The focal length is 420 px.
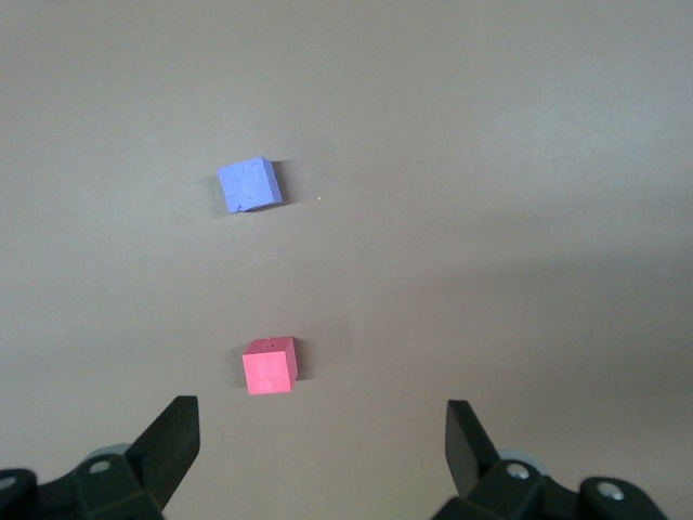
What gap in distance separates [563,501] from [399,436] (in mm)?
583

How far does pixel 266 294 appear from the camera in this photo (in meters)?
0.62

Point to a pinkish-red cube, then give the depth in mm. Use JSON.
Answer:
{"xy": [269, 366], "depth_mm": 575}

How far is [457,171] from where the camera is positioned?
1.903ft

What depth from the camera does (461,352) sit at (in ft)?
2.04

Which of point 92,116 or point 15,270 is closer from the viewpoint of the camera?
point 92,116

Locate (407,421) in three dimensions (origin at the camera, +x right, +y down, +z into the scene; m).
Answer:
(0.088, 0.241, 0.642)

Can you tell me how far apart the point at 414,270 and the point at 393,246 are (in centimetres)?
4.6

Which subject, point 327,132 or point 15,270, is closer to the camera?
point 327,132

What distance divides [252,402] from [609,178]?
2.006 ft

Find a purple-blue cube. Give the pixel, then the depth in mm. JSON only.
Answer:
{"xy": [249, 184], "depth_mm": 537}

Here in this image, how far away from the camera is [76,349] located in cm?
64.2

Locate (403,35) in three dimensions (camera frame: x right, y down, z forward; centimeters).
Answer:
(7.1, -30.5, 55.5)

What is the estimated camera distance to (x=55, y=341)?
0.64m

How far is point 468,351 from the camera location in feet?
2.04

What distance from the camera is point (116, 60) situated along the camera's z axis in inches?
22.56

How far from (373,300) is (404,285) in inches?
1.99

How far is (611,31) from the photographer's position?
0.55 metres

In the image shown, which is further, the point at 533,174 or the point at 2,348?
the point at 2,348
